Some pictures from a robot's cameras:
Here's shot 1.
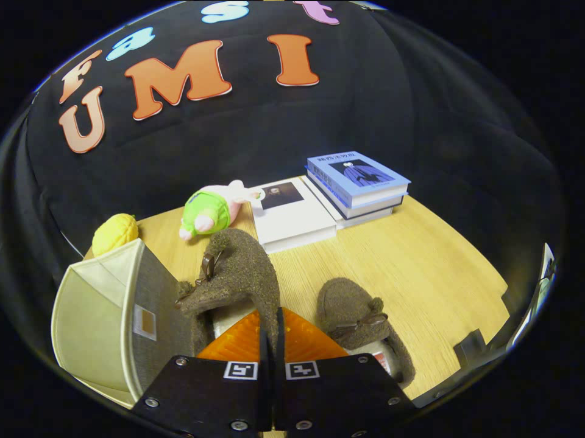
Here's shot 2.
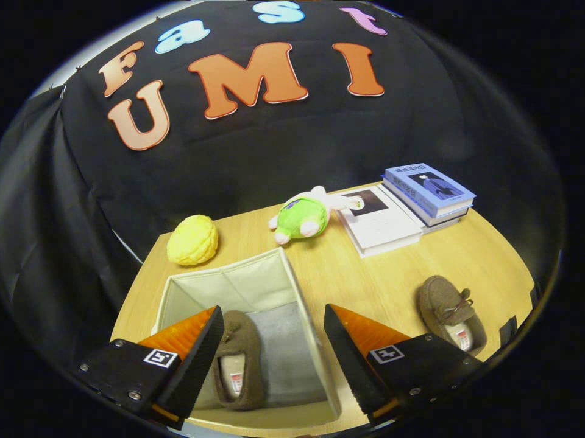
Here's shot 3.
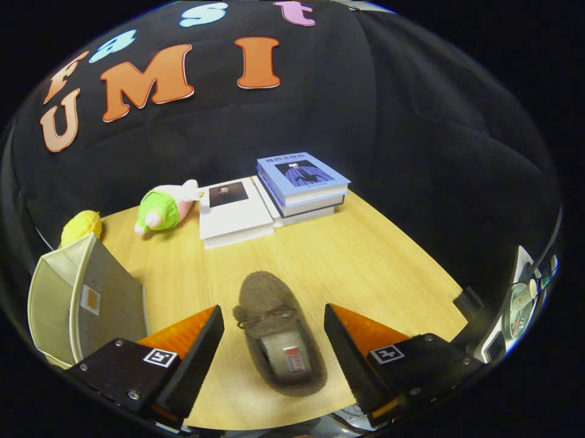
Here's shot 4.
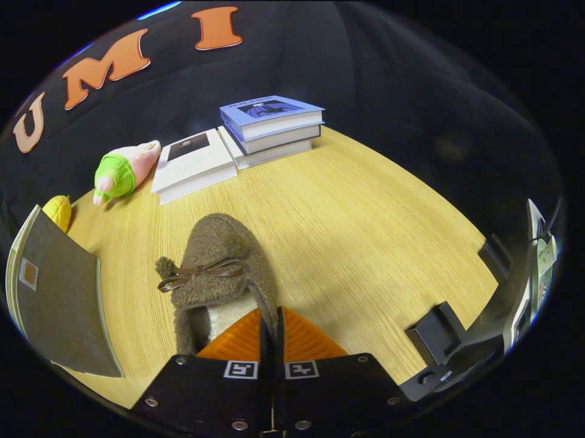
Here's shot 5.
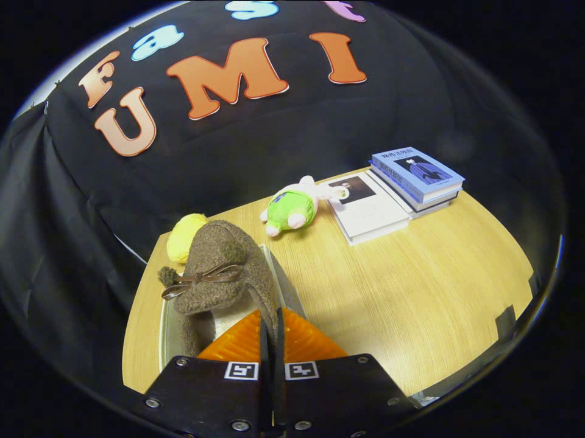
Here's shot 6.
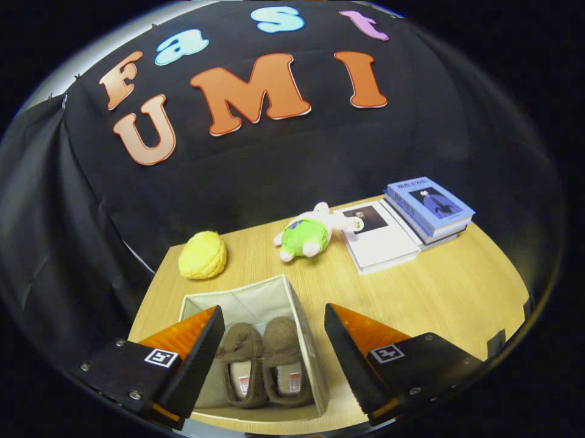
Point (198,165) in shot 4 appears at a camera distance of 34 cm.
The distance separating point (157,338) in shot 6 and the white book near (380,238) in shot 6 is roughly 53 cm.
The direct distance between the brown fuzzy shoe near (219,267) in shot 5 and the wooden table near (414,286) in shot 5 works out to 37 cm.
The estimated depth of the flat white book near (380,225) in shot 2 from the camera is 46 cm.
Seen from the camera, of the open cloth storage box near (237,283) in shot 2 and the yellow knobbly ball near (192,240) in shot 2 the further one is the yellow knobbly ball.
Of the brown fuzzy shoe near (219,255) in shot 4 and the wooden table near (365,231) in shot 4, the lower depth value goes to the brown fuzzy shoe.
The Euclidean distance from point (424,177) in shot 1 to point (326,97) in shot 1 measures 62 cm.
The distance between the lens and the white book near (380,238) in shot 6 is 50 cm.
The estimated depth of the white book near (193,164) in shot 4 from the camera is 35 cm.
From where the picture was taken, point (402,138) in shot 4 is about 69 cm away.
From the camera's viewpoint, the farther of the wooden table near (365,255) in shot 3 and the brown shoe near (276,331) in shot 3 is the wooden table.
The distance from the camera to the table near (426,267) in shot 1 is 32 cm.
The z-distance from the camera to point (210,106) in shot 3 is 56 cm.
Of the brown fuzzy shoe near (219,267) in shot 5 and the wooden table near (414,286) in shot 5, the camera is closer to the brown fuzzy shoe.
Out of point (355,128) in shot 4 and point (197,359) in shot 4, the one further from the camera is point (355,128) in shot 4.
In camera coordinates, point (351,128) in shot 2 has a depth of 66 cm.
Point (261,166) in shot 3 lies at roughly 56 cm from the camera.
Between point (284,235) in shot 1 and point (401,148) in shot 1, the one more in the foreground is point (284,235) in shot 1.
